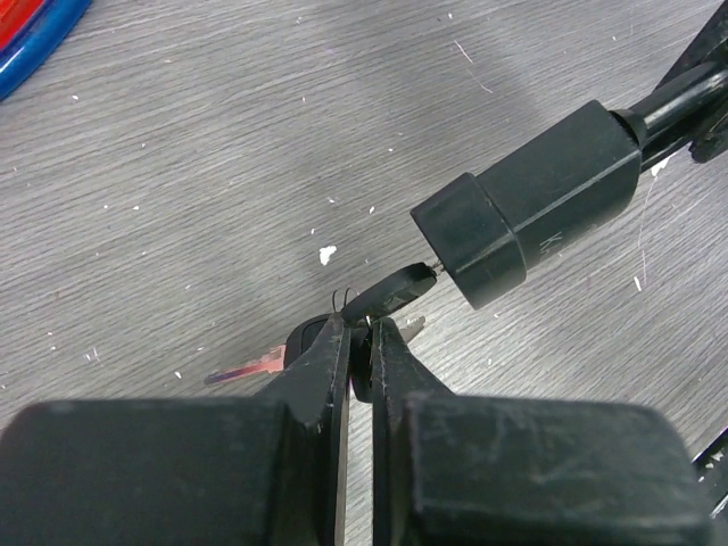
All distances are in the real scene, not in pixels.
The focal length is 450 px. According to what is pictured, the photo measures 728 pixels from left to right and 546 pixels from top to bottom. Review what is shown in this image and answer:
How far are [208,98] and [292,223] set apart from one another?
0.073m

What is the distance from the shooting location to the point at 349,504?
189mm

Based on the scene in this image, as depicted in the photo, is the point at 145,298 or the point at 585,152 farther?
the point at 145,298

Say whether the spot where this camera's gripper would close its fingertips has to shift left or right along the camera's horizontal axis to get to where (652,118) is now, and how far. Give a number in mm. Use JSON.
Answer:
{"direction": "right", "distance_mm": 64}

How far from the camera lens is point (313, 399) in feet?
0.260

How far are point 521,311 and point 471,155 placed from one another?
90mm

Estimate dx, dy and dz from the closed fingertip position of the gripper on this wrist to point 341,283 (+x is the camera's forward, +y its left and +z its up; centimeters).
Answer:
(6.0, 0.8, 1.3)

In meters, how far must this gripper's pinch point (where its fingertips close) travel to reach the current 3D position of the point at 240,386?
0.070

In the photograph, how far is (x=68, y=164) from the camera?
189mm

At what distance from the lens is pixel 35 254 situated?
0.178 m

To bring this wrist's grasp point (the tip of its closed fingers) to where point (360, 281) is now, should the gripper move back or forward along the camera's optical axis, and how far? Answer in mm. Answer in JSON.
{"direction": "forward", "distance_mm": 63}

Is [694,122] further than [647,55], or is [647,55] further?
[647,55]

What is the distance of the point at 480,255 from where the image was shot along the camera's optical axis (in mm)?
95

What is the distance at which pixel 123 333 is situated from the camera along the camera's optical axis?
0.590ft

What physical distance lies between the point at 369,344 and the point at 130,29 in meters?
0.197

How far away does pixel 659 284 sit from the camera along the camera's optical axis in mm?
263

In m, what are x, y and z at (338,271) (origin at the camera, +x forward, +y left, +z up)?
(0.211, 0.012, 0.002)

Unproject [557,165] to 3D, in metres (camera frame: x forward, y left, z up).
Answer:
(0.093, -0.040, 0.023)

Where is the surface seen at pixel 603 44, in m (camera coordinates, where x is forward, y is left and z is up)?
(0.298, -0.162, 0.156)

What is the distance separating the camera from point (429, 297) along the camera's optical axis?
0.220m

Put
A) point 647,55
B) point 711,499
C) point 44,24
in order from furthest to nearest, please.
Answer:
point 647,55 → point 711,499 → point 44,24

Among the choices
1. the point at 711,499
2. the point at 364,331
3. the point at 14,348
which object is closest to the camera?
the point at 364,331

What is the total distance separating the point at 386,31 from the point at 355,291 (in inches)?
5.99

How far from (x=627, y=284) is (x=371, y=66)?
0.192m

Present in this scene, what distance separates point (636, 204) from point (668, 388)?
0.111 m

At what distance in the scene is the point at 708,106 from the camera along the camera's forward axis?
0.100 meters

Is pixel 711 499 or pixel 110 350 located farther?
pixel 711 499
